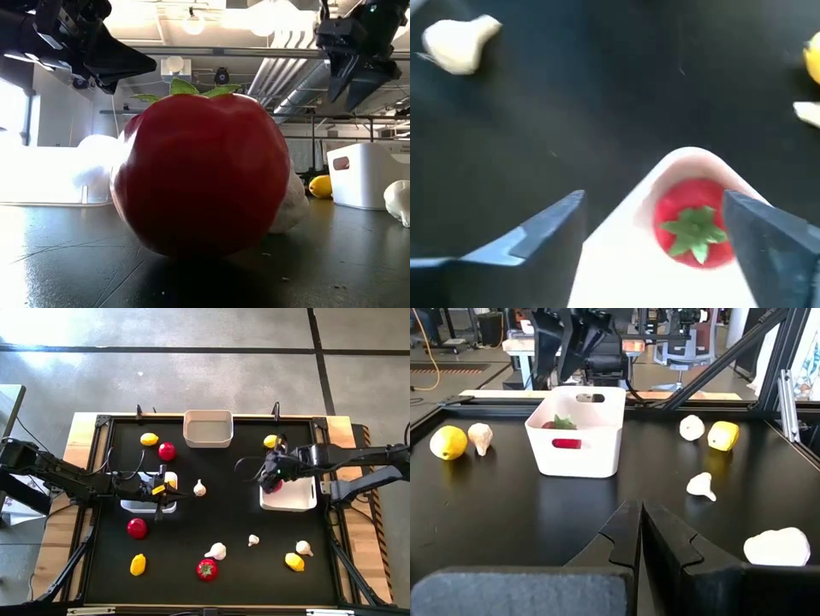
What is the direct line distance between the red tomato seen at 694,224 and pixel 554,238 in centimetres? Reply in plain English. They're about 13.5 cm apart.
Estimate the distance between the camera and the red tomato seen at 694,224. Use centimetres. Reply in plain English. Close to 18.5 cm.
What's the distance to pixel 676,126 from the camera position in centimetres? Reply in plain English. Depth: 26.3 cm.
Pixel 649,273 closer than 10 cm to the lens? No.
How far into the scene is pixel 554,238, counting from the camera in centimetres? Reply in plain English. About 7.3 cm from the camera.
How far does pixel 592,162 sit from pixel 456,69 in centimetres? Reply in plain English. It comes to 15.6 cm.
